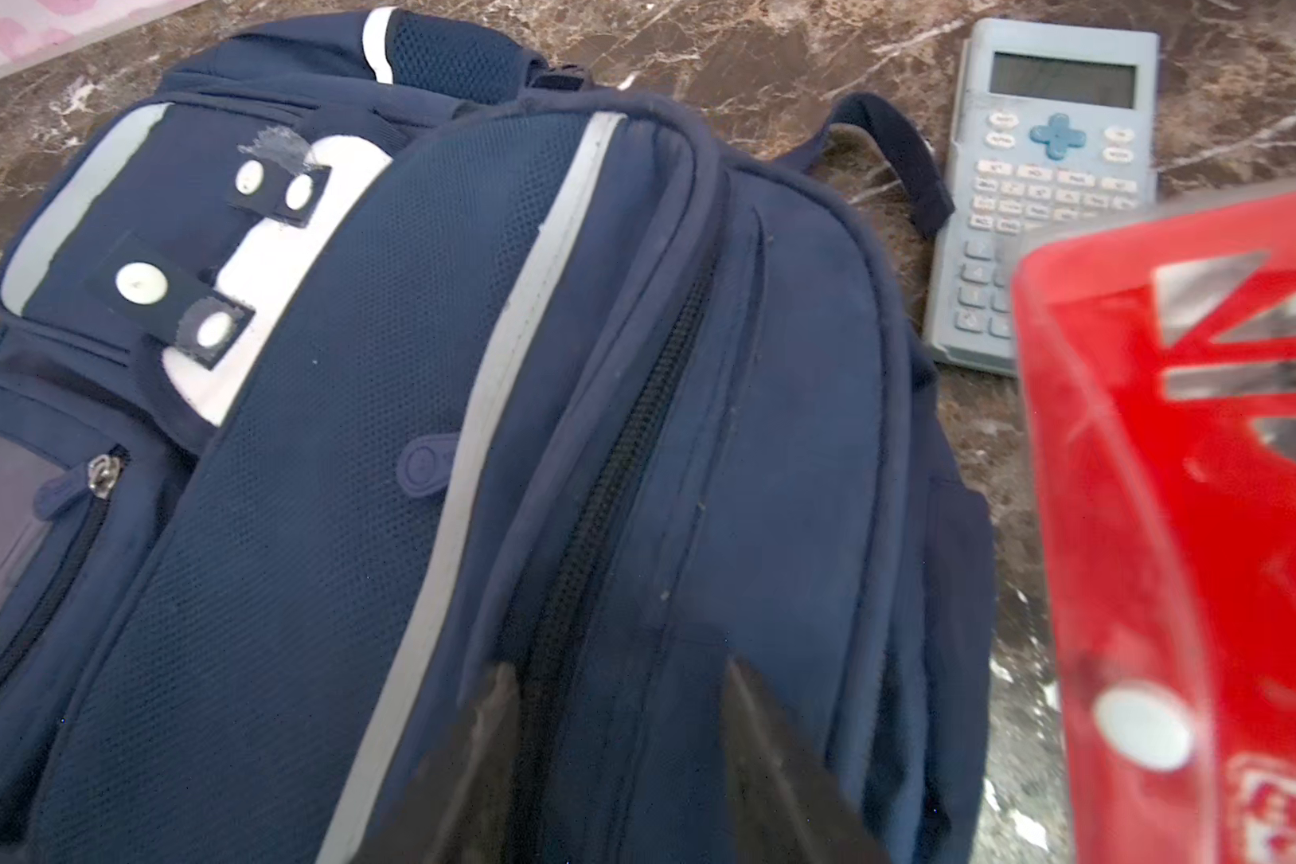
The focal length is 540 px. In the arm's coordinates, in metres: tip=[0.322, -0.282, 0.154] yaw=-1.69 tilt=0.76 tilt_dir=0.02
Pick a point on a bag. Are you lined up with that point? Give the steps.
Bag: pixel (446, 377)
Where the gripper would land, going straight down: (651, 612)
Gap right in the picture ≈ -0.047 m
Gap up in the picture ≈ 0.065 m
Picture right, in the arm's axes = (cos(yaw), sin(yaw)) = (cos(-1.69), sin(-1.69)) = (-0.119, -0.993)
Picture up, in the arm's axes = (-sin(yaw), cos(yaw)) = (0.993, -0.119)
Move = gap right * picture right + gap up * picture up = -0.047 * (-0.119, -0.993) + 0.065 * (0.993, -0.119) = (0.070, 0.039) m
New position = tip + move = (0.322, -0.282) + (0.070, 0.039) = (0.392, -0.243) m
Distance to move = sqrt(0.070^2 + 0.039^2) = 0.080 m
Lined up (within 0.02 m)? 0.080 >= 0.02, so no
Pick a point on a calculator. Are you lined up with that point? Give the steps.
Calculator: pixel (1051, 149)
Where the gripper would land, going straight down: (651, 612)
Gap right in the picture ≈ 0.185 m
Gap up in the picture ≈ 0.183 m
Picture right, in the arm's axes = (cos(yaw), sin(yaw)) = (cos(-1.69), sin(-1.69)) = (-0.119, -0.993)
Picture up, in the arm's axes = (-sin(yaw), cos(yaw)) = (0.993, -0.119)
Move = gap right * picture right + gap up * picture up = 0.185 * (-0.119, -0.993) + 0.183 * (0.993, -0.119) = (0.160, -0.205) m
New position = tip + move = (0.322, -0.282) + (0.160, -0.205) = (0.482, -0.487) m
Distance to move = sqrt(0.160^2 + (-0.205)^2) = 0.260 m
Lined up (within 0.02 m)? 0.260 >= 0.02, so no
